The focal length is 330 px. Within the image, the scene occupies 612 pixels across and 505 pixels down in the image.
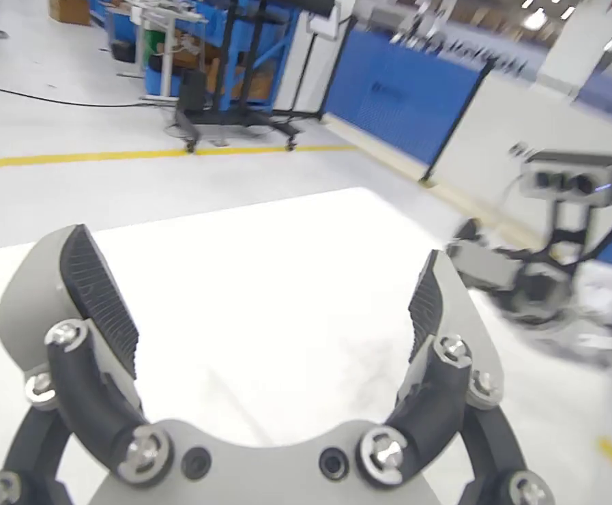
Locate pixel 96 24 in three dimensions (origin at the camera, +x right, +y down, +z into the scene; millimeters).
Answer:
(-3214, -3516, 4418)

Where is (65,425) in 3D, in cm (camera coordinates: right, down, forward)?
(-5.9, 4.3, 7.4)

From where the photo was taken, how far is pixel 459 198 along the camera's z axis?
3.020m

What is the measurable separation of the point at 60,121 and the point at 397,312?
2490 mm

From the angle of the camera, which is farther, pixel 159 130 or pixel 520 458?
pixel 159 130

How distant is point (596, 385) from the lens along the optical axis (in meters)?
0.548

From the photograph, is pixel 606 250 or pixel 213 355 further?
pixel 606 250

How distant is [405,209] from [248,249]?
89.65 inches

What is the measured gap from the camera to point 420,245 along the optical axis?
684 mm

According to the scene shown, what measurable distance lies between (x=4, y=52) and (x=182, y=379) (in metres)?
4.129

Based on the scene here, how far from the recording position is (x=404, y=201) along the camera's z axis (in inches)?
106.07

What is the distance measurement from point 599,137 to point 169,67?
3306mm

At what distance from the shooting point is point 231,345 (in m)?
0.350

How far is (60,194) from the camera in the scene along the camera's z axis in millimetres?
1444

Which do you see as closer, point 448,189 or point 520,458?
point 520,458

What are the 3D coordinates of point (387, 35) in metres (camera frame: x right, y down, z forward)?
(0.767, -2.012, 2.979)

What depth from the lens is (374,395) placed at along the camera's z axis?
1.215ft

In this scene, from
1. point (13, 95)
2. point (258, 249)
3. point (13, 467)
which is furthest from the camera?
point (13, 95)

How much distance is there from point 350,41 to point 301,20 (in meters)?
0.645

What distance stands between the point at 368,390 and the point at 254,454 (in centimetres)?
34.1

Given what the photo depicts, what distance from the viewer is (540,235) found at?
269.2cm

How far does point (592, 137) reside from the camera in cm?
228.6

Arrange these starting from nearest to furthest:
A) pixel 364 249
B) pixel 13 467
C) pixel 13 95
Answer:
pixel 13 467
pixel 364 249
pixel 13 95
